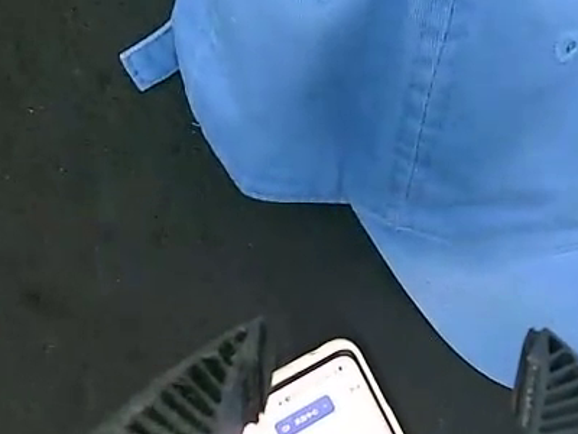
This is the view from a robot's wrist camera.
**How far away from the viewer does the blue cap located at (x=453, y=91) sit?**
about 0.175 meters

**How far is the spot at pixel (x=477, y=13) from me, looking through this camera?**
about 0.163 meters

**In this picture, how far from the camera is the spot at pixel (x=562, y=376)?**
about 0.108 meters

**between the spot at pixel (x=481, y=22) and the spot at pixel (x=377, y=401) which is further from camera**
the spot at pixel (x=377, y=401)

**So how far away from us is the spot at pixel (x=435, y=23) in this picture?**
about 0.166 meters

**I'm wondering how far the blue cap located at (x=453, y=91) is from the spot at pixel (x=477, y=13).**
about 0.021 meters

